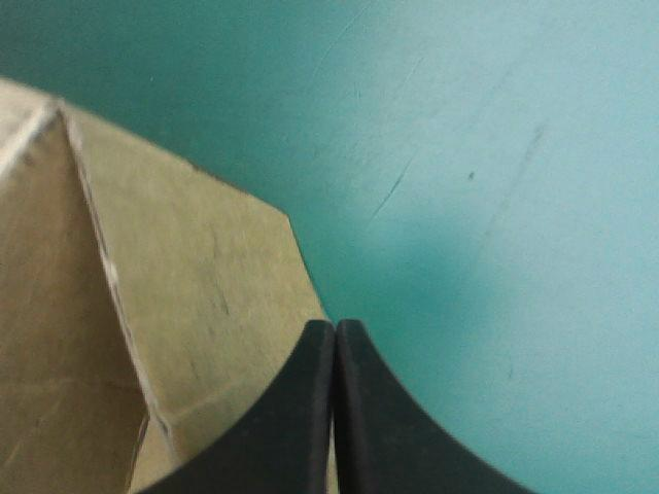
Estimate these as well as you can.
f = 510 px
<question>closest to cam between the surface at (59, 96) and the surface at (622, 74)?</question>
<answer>That's the surface at (622, 74).</answer>
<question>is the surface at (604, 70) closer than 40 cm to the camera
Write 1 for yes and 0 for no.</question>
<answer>1</answer>
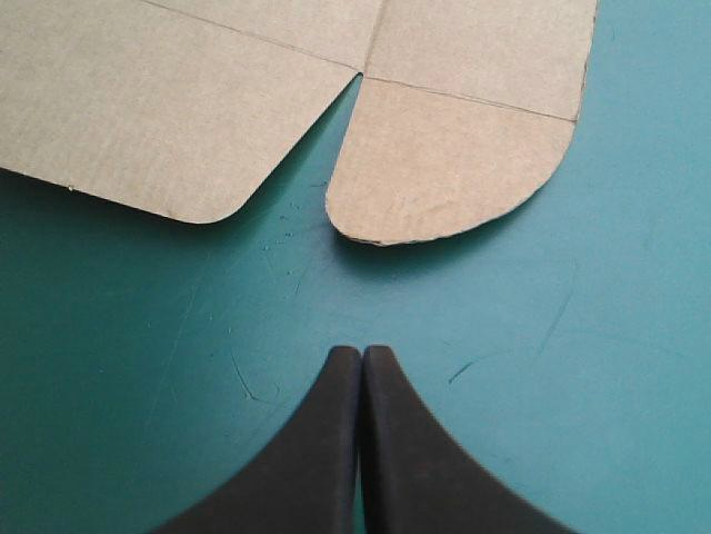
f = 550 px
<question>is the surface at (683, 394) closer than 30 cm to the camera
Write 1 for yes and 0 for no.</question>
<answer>1</answer>
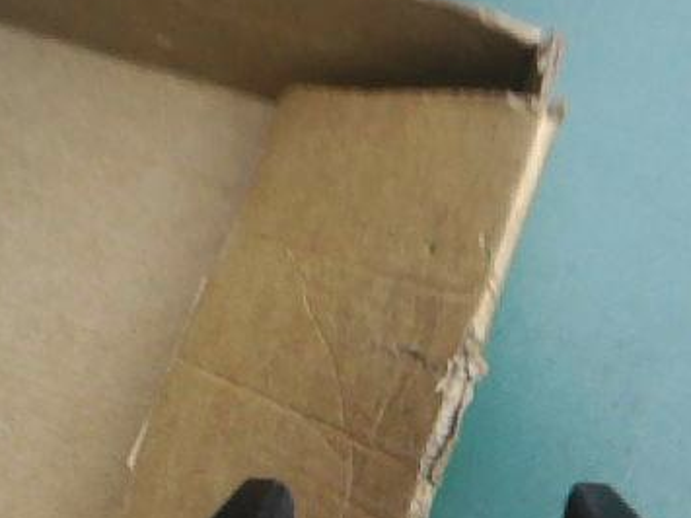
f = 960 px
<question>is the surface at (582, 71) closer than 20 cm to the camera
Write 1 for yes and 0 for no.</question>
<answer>0</answer>
